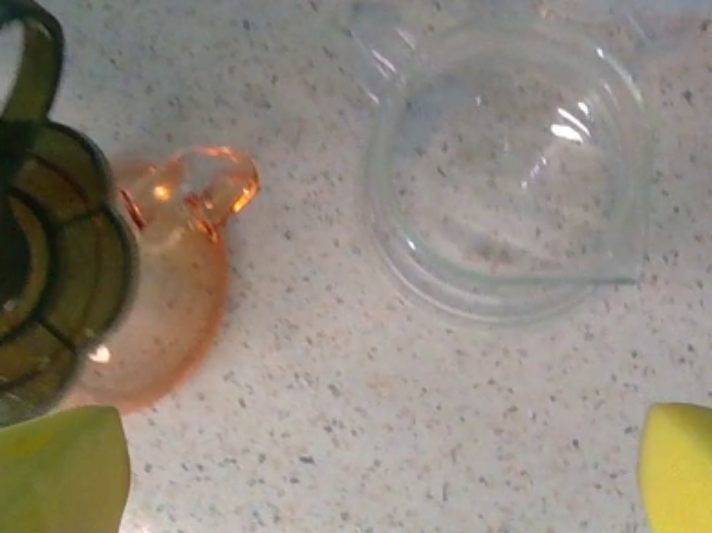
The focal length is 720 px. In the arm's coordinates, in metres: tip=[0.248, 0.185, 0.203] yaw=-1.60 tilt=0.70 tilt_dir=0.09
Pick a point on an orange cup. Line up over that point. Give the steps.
Orange cup: pixel (176, 261)
Spot straight below the gripper: (431, 380)
Offset right in the picture ≈ -0.105 m
Offset up in the picture ≈ 0.049 m
Picture right, in the arm's axes = (cos(yaw), sin(yaw)) = (cos(-1.60), sin(-1.60)) = (-0.029, -1.000)
Picture up, in the arm's axes = (-sin(yaw), cos(yaw)) = (1.000, -0.029)
Move = offset right × picture right + offset up × picture up = -0.105 × (-0.029, -1.000) + 0.049 × (1.000, -0.029) = (0.052, 0.104) m
New position = tip + move = (0.248, 0.185) + (0.052, 0.104) = (0.300, 0.289) m
Distance to move = √(0.052² + 0.104²) = 0.116 m
Lined up before the move (within 0.02 m)? 0.116 ≥ 0.02, so no
